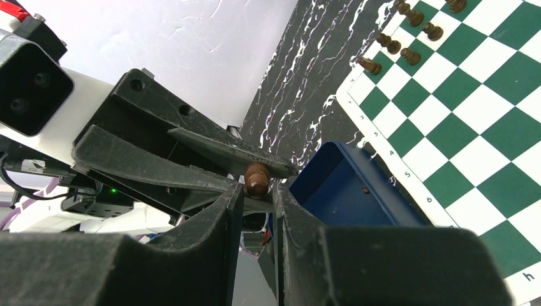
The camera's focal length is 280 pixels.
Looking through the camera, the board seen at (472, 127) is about 11.0 inches away.
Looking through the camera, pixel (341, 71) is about 17.8 inches away.
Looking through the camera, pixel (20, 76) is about 5.5 inches away.
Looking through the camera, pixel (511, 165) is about 9.8 inches away.
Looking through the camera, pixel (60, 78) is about 6.4 inches away.
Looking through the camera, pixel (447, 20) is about 12.6 inches away.
